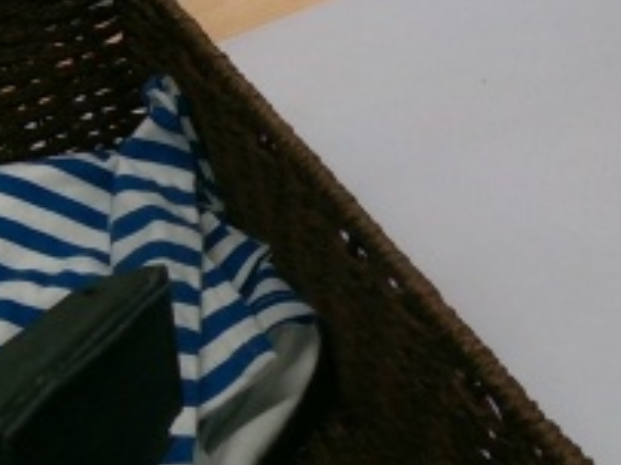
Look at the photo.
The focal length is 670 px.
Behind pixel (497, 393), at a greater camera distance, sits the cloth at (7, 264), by 0.139m.
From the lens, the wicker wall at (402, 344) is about 0.178m away.
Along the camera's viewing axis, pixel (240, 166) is 0.249m out.
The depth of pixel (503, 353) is 0.278m.
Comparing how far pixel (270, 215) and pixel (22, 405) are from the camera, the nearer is pixel (22, 405).
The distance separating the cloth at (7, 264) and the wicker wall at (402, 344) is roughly 0.175m.
